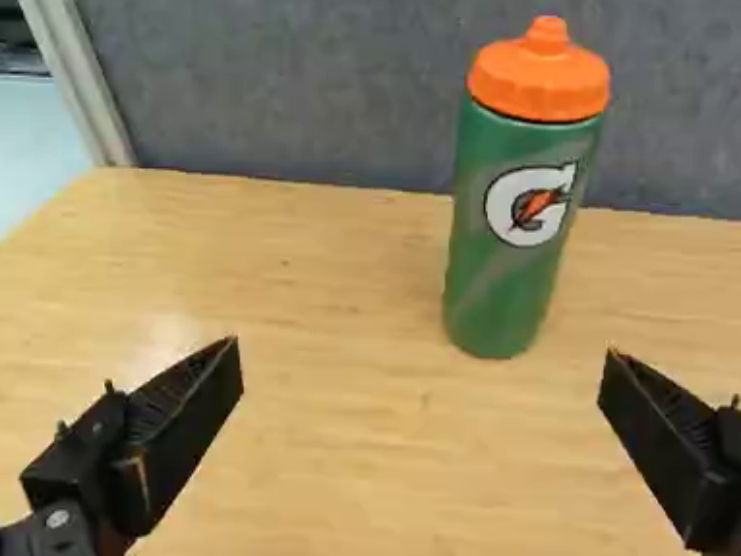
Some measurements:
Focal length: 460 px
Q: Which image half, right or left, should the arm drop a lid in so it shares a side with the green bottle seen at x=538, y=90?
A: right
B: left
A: A
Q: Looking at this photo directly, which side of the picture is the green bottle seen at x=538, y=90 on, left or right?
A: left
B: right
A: B
